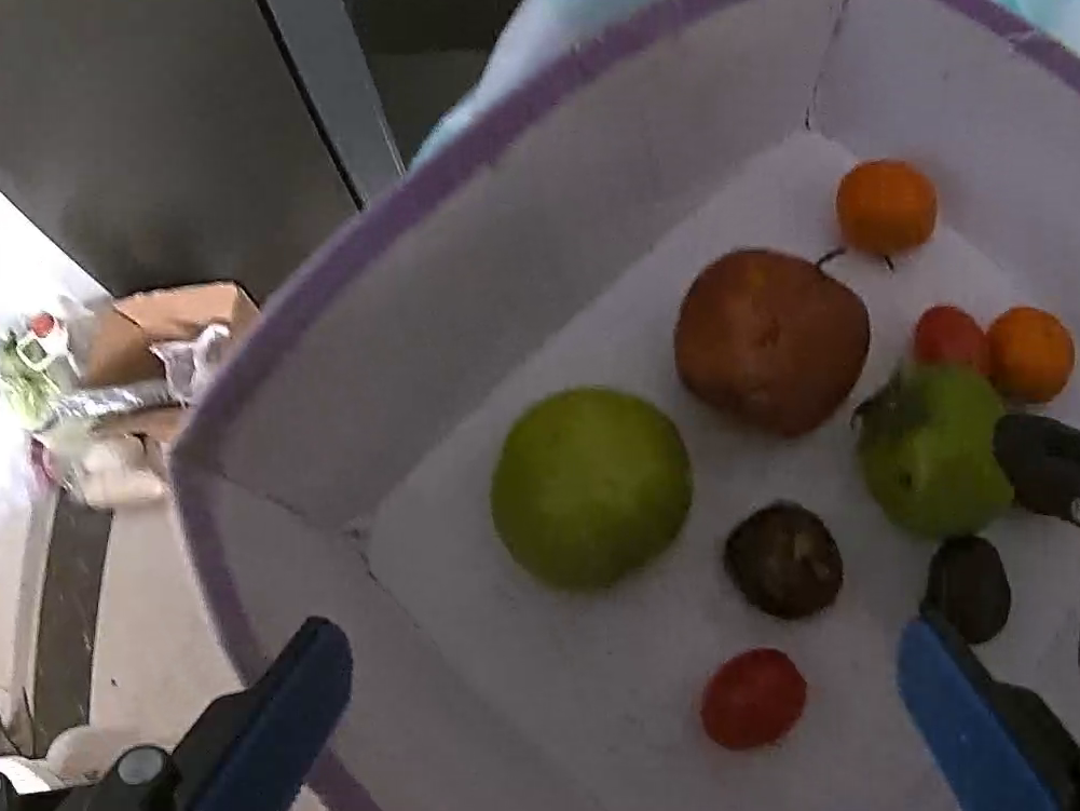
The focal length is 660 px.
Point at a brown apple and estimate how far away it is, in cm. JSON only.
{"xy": [770, 342], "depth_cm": 18.8}
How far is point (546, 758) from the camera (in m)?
0.199
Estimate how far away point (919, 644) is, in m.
0.098
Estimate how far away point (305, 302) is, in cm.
13.9
